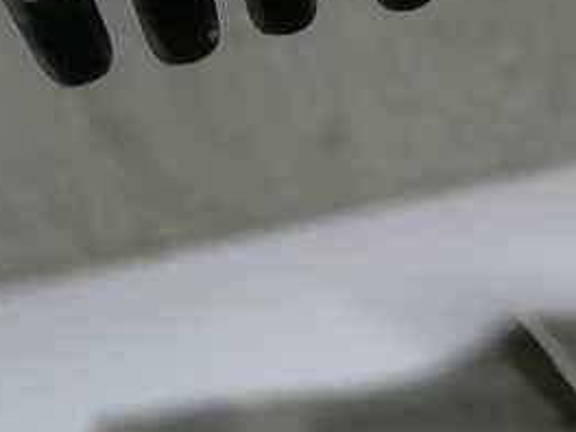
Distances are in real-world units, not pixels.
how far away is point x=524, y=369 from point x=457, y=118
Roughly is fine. The distance is about 0.44 m.
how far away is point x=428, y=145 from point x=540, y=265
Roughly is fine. The distance is about 0.25 m.
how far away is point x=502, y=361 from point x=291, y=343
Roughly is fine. The distance is about 0.13 m.
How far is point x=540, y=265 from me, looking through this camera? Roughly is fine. About 0.60 m from the camera.
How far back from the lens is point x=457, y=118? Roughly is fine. Point x=457, y=118 sits about 0.83 m away.
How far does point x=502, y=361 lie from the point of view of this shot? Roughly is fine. Depth: 0.44 m.
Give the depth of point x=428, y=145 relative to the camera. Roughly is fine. About 0.82 m.
